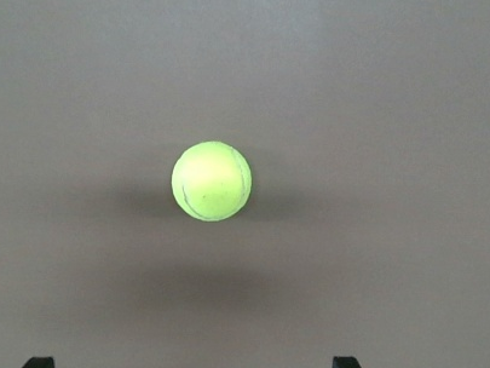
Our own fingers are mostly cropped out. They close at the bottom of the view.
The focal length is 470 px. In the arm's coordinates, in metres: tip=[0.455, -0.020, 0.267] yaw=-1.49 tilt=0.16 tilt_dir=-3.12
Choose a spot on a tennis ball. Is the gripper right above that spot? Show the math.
Tennis ball: at (212, 174)
Spot straight below the gripper: (214, 200)
Error right in the picture ≈ -0.001 m
Error up in the picture ≈ 0.020 m
Picture right, in the arm's axes = (cos(yaw), sin(yaw)) = (cos(-1.49), sin(-1.49)) = (0.081, -0.997)
Picture up, in the arm's axes = (-sin(yaw), cos(yaw)) = (0.997, 0.081)
Move = error right × picture right + error up × picture up = -0.001 × (0.081, -0.997) + 0.020 × (0.997, 0.081) = (0.020, 0.003) m
Goal = tip + move = (0.455, -0.020) + (0.020, 0.003) = (0.475, -0.017) m
Length of the move = √(0.020² + 0.003²) = 0.02022 m
Lined up (within 0.02 m)? 0.02022 ≥ 0.02, so no
